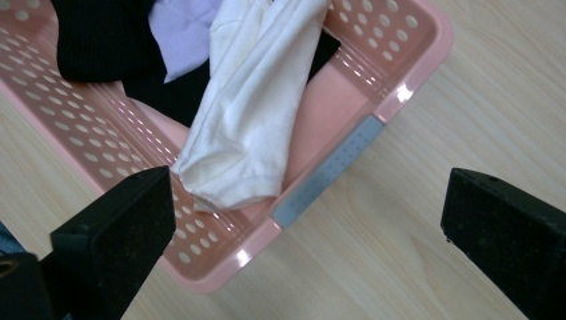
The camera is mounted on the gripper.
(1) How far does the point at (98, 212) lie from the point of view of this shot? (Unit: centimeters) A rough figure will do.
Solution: approx. 7 cm
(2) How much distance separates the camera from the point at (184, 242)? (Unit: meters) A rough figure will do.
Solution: approx. 0.19 m
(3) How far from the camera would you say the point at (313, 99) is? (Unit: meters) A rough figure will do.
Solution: approx. 0.24 m
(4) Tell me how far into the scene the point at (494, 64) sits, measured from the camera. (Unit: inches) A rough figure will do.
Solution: approx. 9 in
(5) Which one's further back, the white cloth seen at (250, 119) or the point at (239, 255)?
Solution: the white cloth seen at (250, 119)
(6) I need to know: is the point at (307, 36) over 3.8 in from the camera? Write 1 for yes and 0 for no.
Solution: 1
